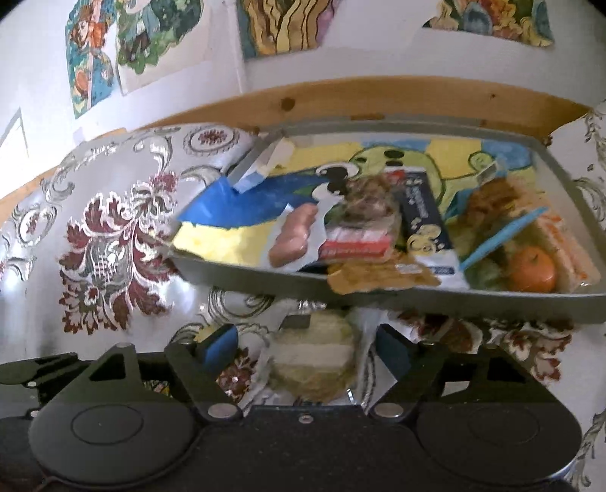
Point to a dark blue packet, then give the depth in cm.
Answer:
(420, 211), 21.7 cm

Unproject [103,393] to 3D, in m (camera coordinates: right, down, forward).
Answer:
(-0.051, 0.033, 0.051)

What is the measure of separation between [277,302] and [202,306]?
75 mm

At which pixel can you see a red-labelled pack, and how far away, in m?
(356, 242), 0.181 m

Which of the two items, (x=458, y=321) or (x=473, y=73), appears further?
(x=473, y=73)

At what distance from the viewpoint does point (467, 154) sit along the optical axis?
27.9 cm

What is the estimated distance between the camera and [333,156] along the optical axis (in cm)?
33.6

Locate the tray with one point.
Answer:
(378, 295)

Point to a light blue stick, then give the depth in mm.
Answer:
[503, 240], 140 mm

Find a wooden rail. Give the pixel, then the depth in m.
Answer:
(378, 96), 0.317 m

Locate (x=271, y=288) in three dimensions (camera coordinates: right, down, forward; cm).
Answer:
(-2.4, 2.0, 19.7)

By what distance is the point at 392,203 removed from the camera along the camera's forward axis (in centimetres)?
21.0

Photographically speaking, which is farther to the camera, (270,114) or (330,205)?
(270,114)

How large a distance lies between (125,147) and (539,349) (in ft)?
1.499

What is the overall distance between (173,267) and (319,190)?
16.4 centimetres

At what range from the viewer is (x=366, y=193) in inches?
8.54

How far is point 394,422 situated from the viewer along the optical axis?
0.169 ft

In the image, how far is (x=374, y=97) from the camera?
12.58 inches

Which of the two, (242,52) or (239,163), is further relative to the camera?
(242,52)

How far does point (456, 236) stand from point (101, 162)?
40.1 cm

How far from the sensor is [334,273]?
16.1 cm

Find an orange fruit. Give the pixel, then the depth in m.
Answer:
(532, 268), 0.134 m

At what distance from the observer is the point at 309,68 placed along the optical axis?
371 mm
